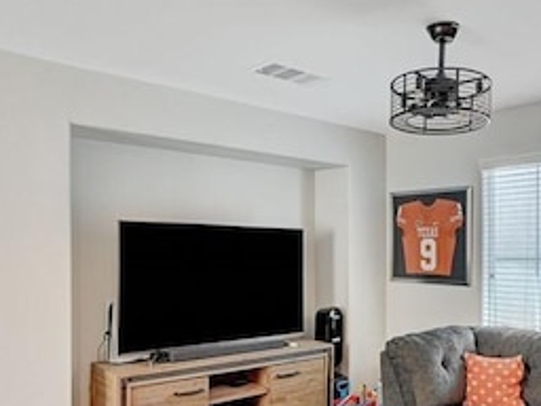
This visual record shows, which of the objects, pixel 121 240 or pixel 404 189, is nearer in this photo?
pixel 121 240

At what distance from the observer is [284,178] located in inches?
191

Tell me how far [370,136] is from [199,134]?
1630mm

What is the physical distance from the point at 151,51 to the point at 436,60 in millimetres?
1517

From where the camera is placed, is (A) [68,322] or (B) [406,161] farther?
(B) [406,161]

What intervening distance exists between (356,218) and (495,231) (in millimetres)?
1123

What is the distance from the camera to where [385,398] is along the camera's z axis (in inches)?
134

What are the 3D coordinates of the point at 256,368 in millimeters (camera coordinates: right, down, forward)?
(-75, 1165, 3953)

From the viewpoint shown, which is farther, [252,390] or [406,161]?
[406,161]

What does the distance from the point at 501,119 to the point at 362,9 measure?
2086mm

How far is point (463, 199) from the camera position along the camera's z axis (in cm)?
431

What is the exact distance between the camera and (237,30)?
2834 millimetres

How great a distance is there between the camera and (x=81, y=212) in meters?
3.90

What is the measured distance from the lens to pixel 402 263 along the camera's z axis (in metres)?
4.72

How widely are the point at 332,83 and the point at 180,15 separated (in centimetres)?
122

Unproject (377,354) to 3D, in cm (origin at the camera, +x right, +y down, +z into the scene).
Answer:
(93, 130, 475)

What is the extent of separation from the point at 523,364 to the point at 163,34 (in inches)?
107

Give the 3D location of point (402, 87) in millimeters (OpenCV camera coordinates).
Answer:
(597, -498, 2545)

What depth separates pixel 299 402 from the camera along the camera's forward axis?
4.06 meters

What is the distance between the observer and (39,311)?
3.22 meters

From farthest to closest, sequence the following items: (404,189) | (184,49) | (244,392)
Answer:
(404,189) → (244,392) → (184,49)

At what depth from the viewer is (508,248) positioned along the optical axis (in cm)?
403

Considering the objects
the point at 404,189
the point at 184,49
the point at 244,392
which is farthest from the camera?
the point at 404,189
